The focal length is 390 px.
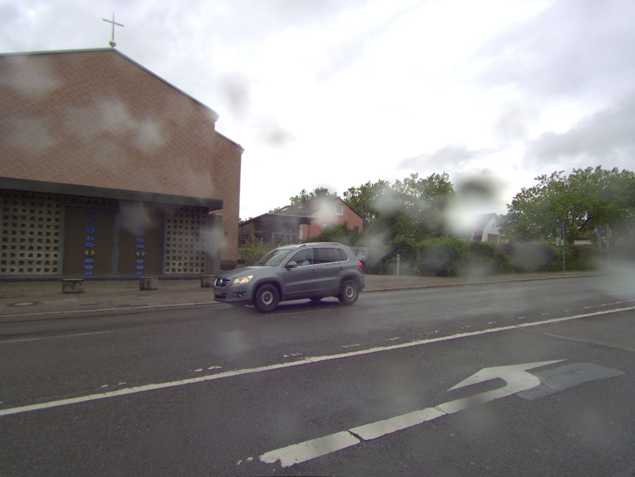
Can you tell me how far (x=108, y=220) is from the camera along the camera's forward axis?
58.9ft

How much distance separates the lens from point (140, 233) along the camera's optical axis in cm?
1879

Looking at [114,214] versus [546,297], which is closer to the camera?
[546,297]

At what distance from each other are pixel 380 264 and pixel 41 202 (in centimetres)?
1841

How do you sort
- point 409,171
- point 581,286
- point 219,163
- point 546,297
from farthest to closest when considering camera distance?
1. point 409,171
2. point 219,163
3. point 581,286
4. point 546,297

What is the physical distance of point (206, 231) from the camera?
20.4m

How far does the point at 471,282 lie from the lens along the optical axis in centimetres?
1760

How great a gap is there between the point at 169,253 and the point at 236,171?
10.5 m

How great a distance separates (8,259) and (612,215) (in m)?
58.3

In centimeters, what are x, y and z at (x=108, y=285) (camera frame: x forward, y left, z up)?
(1431, 786, -168)

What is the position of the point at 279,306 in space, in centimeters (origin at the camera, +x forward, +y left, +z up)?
(964, 96, -161)

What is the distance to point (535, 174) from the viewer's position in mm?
54697

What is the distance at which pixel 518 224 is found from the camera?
52.3 meters

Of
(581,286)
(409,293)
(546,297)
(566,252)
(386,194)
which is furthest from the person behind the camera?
(386,194)

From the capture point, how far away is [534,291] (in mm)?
13309

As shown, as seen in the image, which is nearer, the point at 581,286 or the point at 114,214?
the point at 581,286

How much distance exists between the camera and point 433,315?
8410mm

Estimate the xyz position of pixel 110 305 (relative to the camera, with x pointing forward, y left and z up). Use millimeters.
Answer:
(9844, 5376, -1672)

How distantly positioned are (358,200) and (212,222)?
197ft

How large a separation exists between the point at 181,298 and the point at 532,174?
55.8m

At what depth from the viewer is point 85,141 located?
2042 centimetres

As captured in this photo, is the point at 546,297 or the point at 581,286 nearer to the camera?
the point at 546,297

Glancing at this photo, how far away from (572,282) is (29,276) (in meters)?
22.1
